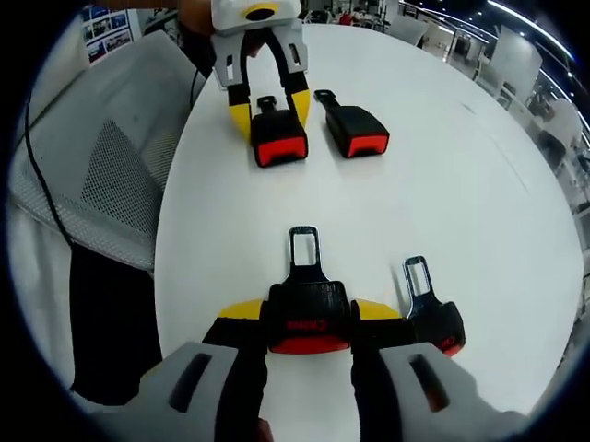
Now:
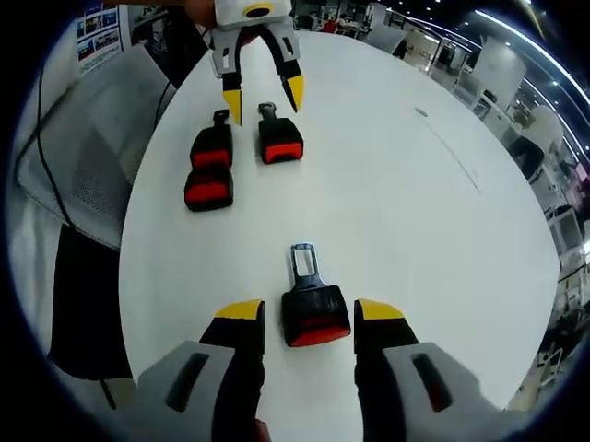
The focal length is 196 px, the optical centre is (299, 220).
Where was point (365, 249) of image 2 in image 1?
[458, 263]
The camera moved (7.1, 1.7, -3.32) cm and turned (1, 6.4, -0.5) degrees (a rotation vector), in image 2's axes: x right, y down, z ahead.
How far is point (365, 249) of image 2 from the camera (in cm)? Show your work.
Same point in image 1: (458, 263)
Lens distortion: too large to triangulate
Depth by eye ≈ 19.0 cm
